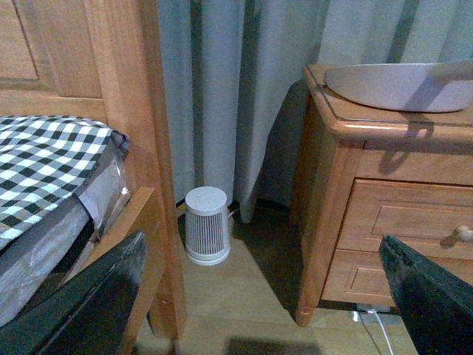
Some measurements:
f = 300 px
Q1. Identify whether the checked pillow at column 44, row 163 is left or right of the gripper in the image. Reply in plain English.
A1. The checked pillow is positioned to the gripper's left.

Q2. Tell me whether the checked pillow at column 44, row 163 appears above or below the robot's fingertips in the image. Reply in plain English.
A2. The checked pillow at column 44, row 163 appears above the robot's fingertips in the image.

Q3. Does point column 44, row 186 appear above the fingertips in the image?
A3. Yes.

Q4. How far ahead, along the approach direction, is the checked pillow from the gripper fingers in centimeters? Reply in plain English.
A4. Projected onto the approach axis, the distance from the fingertips to the checked pillow comes to 18.2 cm.

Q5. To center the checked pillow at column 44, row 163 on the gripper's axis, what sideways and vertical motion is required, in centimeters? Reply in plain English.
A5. To center the checked pillow at column 44, row 163 on the tool axis, the gripper moves 19.8 cm left and 6.0 cm down.

